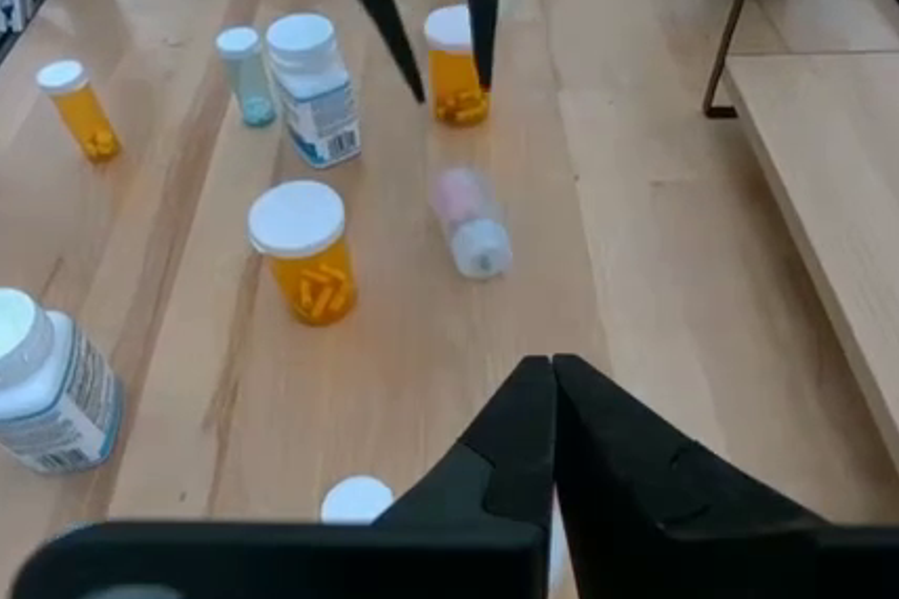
[INFO] the white cap at (295, 219) span across: 0.05m
[INFO] depth order the bottle at (9, 347) vs the white cap at (295, 219) - farther: The white cap
